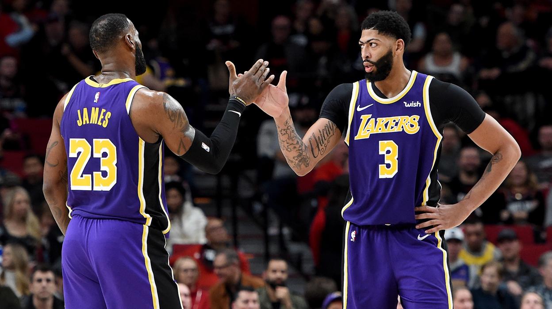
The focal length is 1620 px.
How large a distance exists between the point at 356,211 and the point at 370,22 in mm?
1231

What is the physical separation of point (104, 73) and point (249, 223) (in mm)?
16792

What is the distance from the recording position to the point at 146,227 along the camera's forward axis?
942 centimetres

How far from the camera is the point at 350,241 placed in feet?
33.6

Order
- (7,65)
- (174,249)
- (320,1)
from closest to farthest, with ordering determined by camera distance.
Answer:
(174,249)
(7,65)
(320,1)

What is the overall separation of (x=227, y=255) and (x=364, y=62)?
8.63 meters

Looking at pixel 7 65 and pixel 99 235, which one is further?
pixel 7 65

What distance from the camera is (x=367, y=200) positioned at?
397 inches

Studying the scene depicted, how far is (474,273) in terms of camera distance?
67.3ft

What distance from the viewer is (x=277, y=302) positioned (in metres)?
18.8

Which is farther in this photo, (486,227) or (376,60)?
(486,227)

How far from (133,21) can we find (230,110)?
19.3 m

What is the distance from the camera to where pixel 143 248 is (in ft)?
30.6

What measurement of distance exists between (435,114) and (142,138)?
193cm

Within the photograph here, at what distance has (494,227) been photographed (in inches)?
874

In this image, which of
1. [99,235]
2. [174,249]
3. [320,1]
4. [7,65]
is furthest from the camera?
[320,1]

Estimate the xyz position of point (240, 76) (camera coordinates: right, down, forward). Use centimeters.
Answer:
(-23, -50, 1050)

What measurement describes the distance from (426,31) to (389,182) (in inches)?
847

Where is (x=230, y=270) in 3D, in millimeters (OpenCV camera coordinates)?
(-520, 1331, 18599)

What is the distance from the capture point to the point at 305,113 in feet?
82.3

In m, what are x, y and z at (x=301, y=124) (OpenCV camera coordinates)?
(0.39, -0.46, 25.13)

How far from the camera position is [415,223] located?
1001 cm

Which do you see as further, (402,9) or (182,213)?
(402,9)
